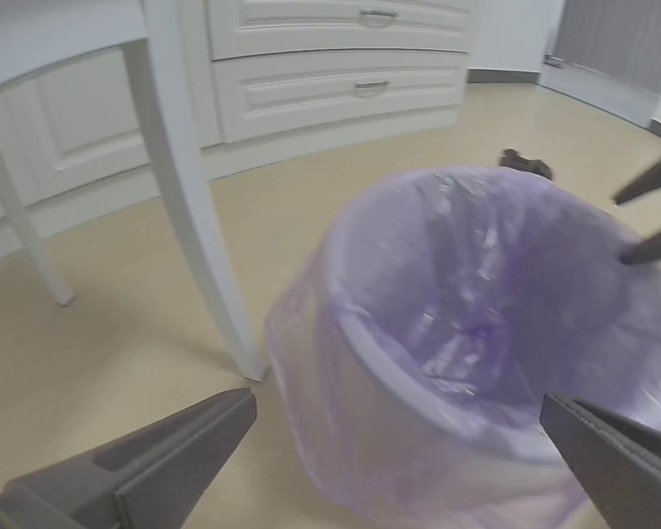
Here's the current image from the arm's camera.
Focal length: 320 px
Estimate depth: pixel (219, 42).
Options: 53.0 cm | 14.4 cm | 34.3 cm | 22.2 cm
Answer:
53.0 cm
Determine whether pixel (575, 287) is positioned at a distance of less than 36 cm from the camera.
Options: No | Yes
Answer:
Yes
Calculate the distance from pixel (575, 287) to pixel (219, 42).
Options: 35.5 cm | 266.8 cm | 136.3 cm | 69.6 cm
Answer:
69.6 cm
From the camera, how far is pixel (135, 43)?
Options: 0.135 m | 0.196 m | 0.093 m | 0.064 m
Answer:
0.135 m
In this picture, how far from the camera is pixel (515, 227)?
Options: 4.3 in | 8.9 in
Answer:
8.9 in
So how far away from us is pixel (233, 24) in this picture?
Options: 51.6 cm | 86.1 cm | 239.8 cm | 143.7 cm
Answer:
51.6 cm
